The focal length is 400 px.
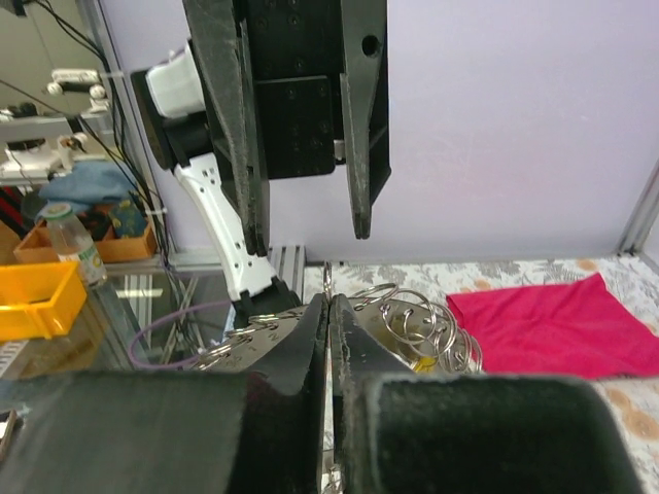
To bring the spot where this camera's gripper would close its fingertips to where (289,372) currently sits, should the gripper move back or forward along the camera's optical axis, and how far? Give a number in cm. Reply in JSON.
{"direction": "back", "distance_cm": 7.1}

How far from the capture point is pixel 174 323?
714mm

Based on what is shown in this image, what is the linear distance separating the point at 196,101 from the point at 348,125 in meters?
0.332

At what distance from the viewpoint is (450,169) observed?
2.602ft

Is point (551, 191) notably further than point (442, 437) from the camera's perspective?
Yes

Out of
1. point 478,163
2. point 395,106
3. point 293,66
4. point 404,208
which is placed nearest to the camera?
point 293,66

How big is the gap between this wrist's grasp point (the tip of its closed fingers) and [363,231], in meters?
0.029

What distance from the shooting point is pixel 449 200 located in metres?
0.833

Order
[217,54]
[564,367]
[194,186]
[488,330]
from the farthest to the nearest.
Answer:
[488,330] > [564,367] > [194,186] > [217,54]

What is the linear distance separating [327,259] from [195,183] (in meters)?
0.440

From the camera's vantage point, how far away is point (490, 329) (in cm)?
65.6

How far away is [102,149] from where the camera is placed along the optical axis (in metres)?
0.723

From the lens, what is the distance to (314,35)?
0.597 ft

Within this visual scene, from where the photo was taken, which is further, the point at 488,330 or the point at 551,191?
the point at 551,191

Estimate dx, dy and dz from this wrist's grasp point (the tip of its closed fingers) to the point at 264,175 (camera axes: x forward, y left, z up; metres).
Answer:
(0.031, 0.030, 0.053)

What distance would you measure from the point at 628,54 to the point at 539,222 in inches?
13.29

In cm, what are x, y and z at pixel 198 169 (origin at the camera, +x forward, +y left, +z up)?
(52.0, 17.4, 10.7)

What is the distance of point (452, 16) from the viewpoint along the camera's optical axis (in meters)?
0.638

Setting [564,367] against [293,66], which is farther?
[564,367]

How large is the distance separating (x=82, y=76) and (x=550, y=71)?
167.6cm

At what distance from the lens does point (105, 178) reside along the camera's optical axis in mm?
962

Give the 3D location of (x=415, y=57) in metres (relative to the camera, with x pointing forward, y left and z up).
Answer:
(0.674, -0.138, 0.328)

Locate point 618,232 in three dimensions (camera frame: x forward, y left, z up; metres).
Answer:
(0.882, -0.631, 0.043)

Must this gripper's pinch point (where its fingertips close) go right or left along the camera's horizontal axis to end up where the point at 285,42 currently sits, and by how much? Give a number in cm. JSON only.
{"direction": "left", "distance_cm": 2.1}

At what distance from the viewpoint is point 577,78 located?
694 mm

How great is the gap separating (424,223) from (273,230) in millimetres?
326

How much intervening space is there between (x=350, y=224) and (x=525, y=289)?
0.365 metres
